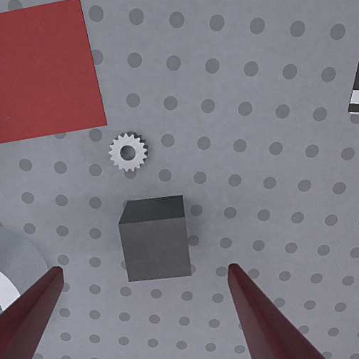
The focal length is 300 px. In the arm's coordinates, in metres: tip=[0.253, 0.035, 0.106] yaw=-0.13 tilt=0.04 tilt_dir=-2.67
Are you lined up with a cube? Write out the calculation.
Cube: at (155, 238)
Spot straight below the gripper: (149, 247)
Error right in the picture ≈ 0.004 m
Error up in the picture ≈ 0.007 m
Picture right, in the arm's axes = (cos(yaw), sin(yaw)) = (cos(-0.13), sin(-0.13)) = (0.992, -0.130)
Picture up, in the arm's axes = (-sin(yaw), cos(yaw)) = (0.130, 0.992)
Move = error right · picture right + error up · picture up = 0.004 · (0.992, -0.130) + 0.007 · (0.130, 0.992) = (0.005, 0.006) m
New position = tip + move = (0.253, 0.035) + (0.005, 0.006) = (0.258, 0.041) m
Distance to move = √(0.005² + 0.006²) = 0.008 m
Lined up (within 0.02 m)? 0.008 < 0.02, so yes
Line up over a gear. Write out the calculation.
Gear: at (125, 158)
Spot straight below the gripper: (149, 247)
Error right in the picture ≈ -0.020 m
Error up in the picture ≈ 0.058 m
Picture right, in the arm's axes = (cos(yaw), sin(yaw)) = (cos(-0.13), sin(-0.13)) = (0.992, -0.130)
Picture up, in the arm's axes = (-sin(yaw), cos(yaw)) = (0.130, 0.992)
Move = error right · picture right + error up · picture up = -0.020 · (0.992, -0.130) + 0.058 · (0.130, 0.992) = (-0.012, 0.060) m
New position = tip + move = (0.253, 0.035) + (-0.012, 0.060) = (0.241, 0.095) m
Distance to move = √((-0.012)² + 0.060²) = 0.061 m
Lined up before moving (within 0.02 m)? 0.061 ≥ 0.02, so no
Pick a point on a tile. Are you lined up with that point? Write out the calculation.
Tile: at (35, 71)
Spot straight below the gripper: (149, 247)
Error right in the picture ≈ -0.087 m
Error up in the picture ≈ 0.125 m
Picture right, in the arm's axes = (cos(yaw), sin(yaw)) = (cos(-0.13), sin(-0.13)) = (0.992, -0.130)
Picture up, in the arm's axes = (-sin(yaw), cos(yaw)) = (0.130, 0.992)
Move = error right · picture right + error up · picture up = -0.087 · (0.992, -0.130) + 0.125 · (0.130, 0.992) = (-0.070, 0.135) m
New position = tip + move = (0.253, 0.035) + (-0.070, 0.135) = (0.183, 0.170) m
Distance to move = √((-0.070)² + 0.135²) = 0.152 m
Lined up (within 0.02 m)? 0.152 ≥ 0.02, so no
